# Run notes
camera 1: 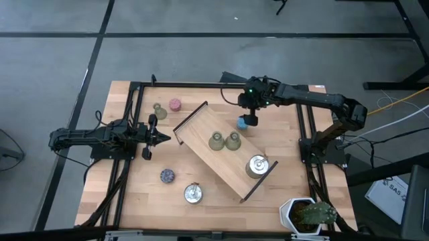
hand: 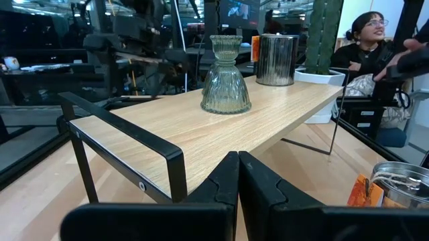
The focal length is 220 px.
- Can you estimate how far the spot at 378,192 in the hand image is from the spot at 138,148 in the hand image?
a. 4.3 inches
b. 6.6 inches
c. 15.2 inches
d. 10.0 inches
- d.
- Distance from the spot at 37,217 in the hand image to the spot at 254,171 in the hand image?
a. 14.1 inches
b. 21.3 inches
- a.
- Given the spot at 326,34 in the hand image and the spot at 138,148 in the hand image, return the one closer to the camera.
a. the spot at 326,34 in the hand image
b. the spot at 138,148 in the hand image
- b.
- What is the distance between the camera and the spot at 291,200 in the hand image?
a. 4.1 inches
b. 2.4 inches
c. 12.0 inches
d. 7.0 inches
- b.
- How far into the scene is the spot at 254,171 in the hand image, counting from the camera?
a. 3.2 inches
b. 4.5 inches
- a.
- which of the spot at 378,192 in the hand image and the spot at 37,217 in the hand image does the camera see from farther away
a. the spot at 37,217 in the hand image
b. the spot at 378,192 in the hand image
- a.
